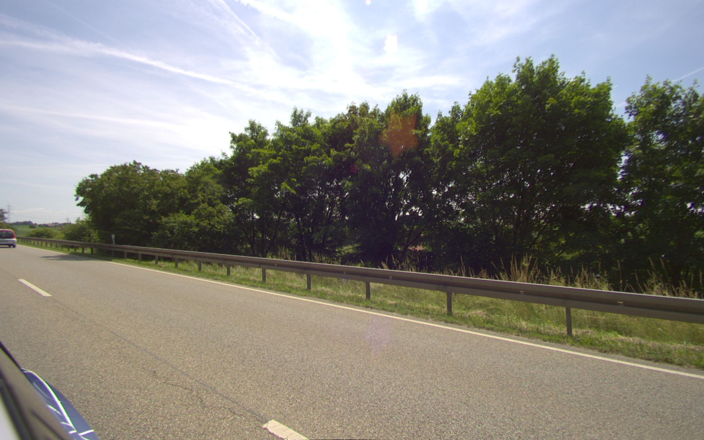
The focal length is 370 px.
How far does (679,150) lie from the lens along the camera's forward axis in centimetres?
1315

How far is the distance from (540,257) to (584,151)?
4.82 metres

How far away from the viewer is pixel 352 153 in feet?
66.9

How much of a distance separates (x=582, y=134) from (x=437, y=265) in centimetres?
876

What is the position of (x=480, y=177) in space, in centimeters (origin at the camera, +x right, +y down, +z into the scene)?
(559, -166, 1530)

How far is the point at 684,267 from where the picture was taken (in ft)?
42.4

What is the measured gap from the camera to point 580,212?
14.8 meters

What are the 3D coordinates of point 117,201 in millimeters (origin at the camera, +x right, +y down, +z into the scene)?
(-13116, -948, 20994)

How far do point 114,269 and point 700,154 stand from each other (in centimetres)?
2113

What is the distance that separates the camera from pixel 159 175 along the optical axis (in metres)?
25.1

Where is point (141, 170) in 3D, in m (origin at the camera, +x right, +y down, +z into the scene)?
(-12.83, -2.95, 22.92)

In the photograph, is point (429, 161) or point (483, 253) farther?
point (429, 161)

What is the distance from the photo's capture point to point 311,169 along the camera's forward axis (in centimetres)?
2047

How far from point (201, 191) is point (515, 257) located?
1872cm

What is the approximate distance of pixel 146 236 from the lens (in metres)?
20.5

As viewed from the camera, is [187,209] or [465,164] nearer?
[465,164]

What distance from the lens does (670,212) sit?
10777 mm

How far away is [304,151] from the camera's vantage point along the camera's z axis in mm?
23273

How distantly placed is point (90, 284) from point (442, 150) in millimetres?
14519

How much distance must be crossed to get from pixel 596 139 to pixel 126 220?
2265 cm

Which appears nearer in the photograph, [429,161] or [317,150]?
[429,161]

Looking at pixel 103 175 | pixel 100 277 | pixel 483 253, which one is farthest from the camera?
pixel 103 175

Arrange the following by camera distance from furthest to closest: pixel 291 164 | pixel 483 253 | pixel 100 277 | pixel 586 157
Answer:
pixel 291 164
pixel 483 253
pixel 586 157
pixel 100 277
